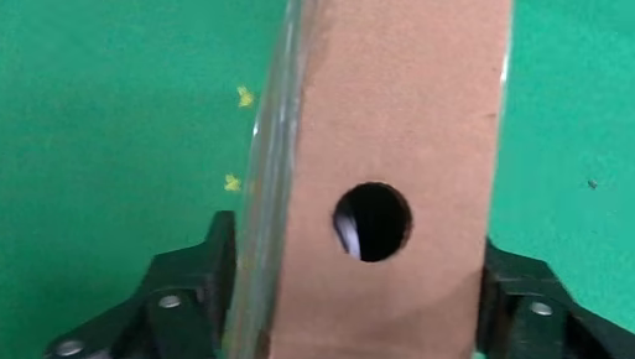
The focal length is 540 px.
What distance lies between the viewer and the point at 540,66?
404 mm

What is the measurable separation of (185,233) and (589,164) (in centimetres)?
29.8

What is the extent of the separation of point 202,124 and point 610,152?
300 mm

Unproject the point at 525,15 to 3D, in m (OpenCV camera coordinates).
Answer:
(0.153, -0.120, 0.406)

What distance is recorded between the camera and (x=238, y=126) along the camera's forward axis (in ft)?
1.224

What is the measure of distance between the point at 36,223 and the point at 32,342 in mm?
79

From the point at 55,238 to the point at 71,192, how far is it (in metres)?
0.032

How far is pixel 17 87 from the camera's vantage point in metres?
0.358

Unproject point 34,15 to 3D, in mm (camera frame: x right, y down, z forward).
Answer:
(-189, -109, 363)

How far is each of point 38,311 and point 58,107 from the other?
0.447 feet

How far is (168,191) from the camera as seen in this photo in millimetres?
364

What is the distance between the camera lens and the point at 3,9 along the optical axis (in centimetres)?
36.1

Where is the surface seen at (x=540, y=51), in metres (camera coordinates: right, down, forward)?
(0.164, -0.094, 0.405)

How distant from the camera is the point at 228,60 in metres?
0.376

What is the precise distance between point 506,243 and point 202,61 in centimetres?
25.1

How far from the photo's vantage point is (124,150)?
0.363m

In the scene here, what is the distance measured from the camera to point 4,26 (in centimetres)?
36.0

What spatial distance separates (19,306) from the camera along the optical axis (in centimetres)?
34.8
